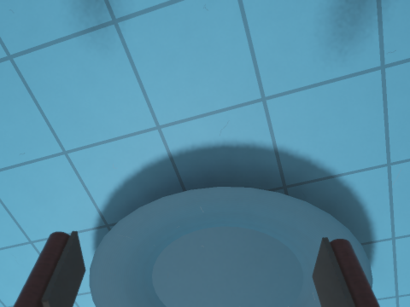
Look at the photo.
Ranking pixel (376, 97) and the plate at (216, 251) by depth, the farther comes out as the plate at (216, 251).
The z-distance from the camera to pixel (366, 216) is 0.215 m.
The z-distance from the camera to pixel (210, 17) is 0.160 m.
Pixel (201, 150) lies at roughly 0.195 m from the camera.
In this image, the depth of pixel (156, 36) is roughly 0.164 m.
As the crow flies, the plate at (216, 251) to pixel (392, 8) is 0.160 m.
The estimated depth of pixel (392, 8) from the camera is 0.156 m.
